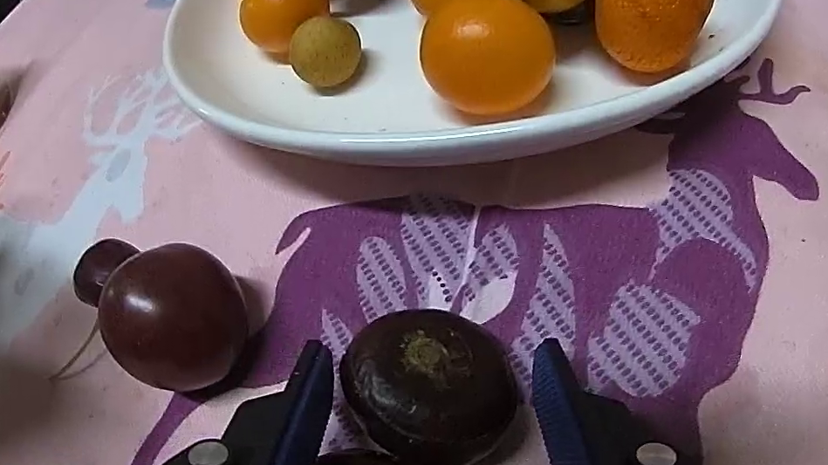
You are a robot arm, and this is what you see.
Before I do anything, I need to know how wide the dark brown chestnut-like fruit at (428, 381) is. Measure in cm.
about 3.8 cm
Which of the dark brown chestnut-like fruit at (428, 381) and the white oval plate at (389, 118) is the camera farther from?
the white oval plate
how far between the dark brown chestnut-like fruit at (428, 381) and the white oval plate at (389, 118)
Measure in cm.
about 9.6 cm
